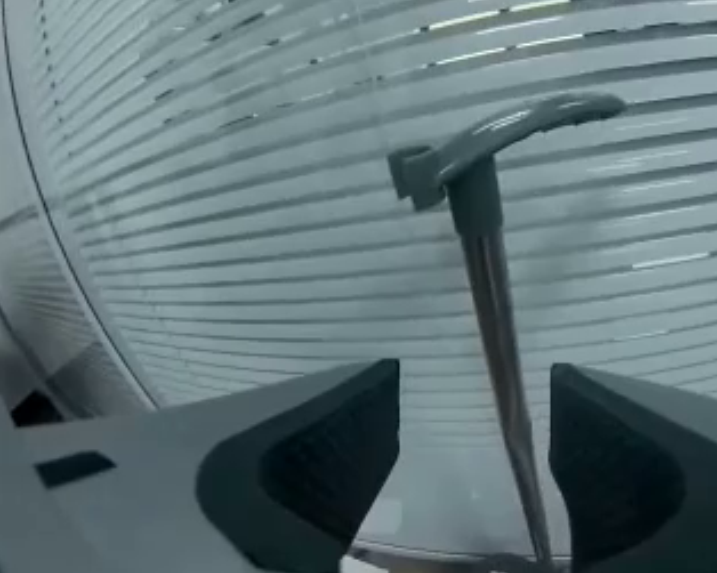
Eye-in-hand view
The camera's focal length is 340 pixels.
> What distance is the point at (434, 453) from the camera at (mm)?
367 millimeters.
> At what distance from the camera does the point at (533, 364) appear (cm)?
25.0 centimeters.
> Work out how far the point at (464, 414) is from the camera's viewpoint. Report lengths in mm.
313 millimeters.
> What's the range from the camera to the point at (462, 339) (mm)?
263 millimeters.
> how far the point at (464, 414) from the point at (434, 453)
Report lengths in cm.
8.4 centimeters.
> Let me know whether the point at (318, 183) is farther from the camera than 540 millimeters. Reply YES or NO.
NO.
